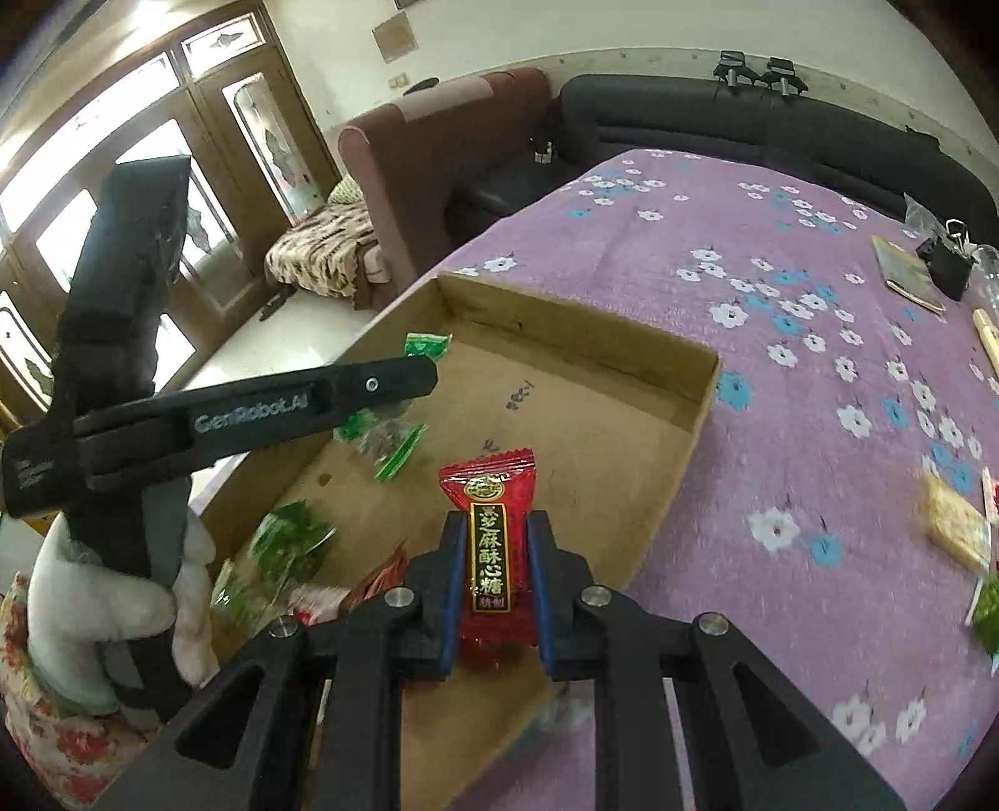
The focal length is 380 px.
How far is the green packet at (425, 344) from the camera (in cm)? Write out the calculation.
Real span ≈ 2.2 cm
Edge pixels: (405, 339), (447, 351)
Span in pixels = √((447 - 405)² + (351 - 339)²) = 44 px
Distance from the camera = focal length · real span / span in pixels = 380 · 2.2 / 44 = 19.0 cm
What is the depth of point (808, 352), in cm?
18.7
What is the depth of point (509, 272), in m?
0.302
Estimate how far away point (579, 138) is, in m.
1.153
